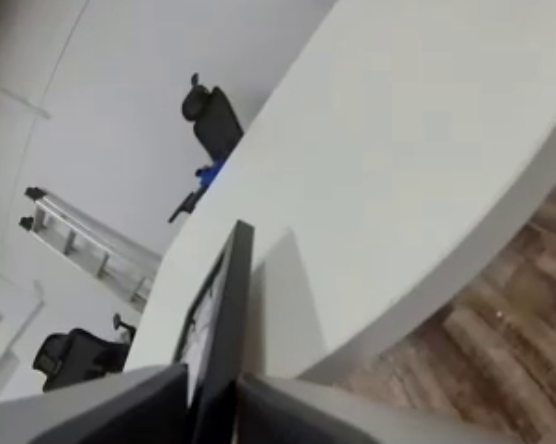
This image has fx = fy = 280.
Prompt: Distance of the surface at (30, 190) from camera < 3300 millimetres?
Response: Yes.

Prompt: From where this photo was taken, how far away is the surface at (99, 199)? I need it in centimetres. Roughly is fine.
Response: About 206 centimetres.

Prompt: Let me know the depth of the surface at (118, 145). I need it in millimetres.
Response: About 1942 millimetres.

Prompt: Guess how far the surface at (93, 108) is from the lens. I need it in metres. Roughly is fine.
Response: About 1.79 metres.

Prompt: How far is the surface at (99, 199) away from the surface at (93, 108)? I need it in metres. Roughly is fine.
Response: About 0.77 metres.

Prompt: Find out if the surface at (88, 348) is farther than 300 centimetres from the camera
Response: No.

